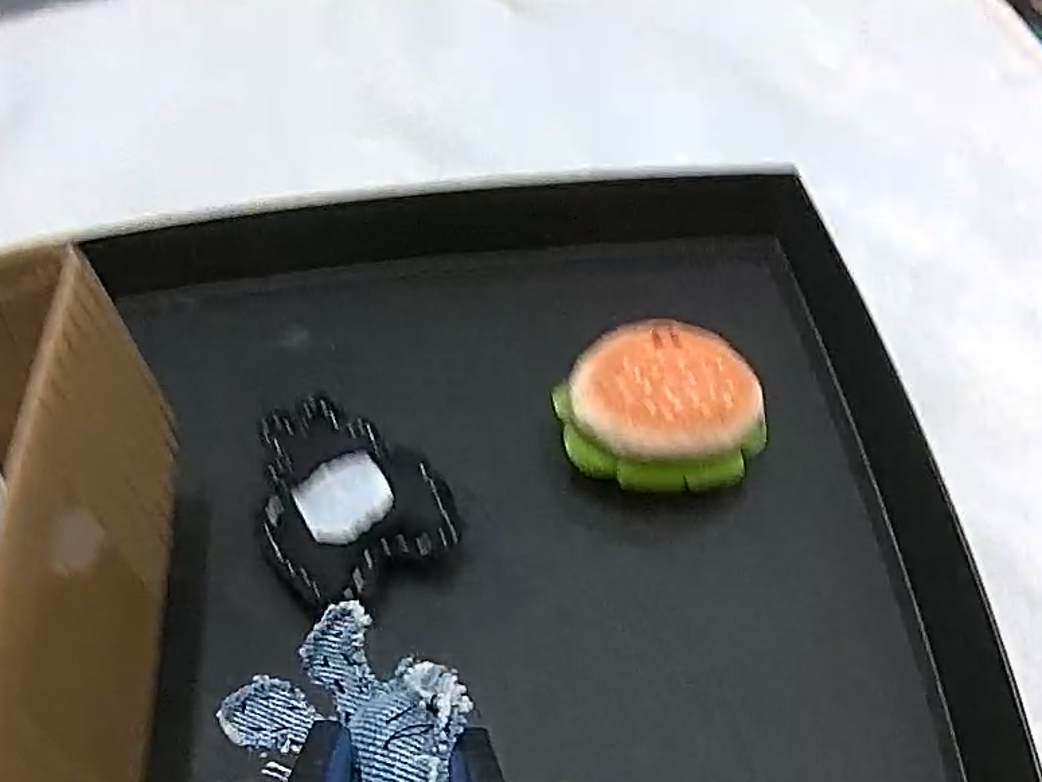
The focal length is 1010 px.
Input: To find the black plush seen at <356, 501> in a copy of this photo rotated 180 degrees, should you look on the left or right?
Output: right
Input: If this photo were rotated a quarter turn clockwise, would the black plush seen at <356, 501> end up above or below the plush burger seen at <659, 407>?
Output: above
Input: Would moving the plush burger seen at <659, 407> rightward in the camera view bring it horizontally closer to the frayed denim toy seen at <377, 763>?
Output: no
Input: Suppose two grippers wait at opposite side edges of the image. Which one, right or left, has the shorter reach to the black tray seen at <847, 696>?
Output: right
